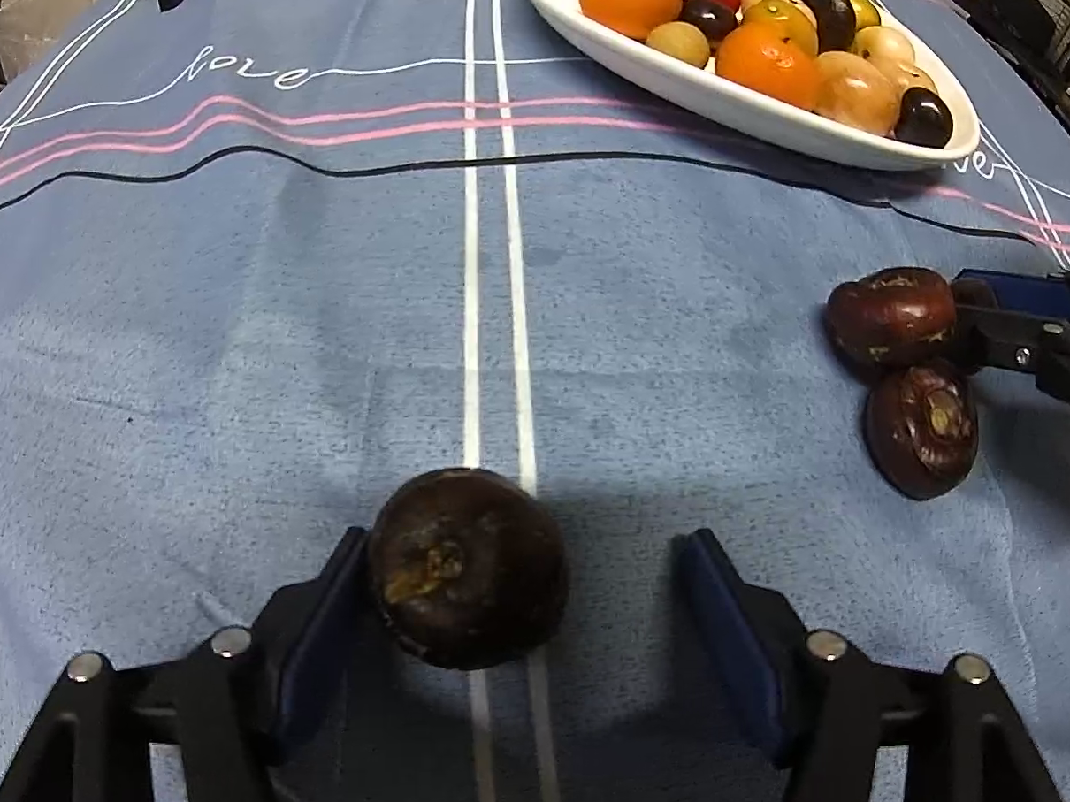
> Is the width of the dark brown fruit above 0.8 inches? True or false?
True.
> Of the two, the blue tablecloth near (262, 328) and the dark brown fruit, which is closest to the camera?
The dark brown fruit.
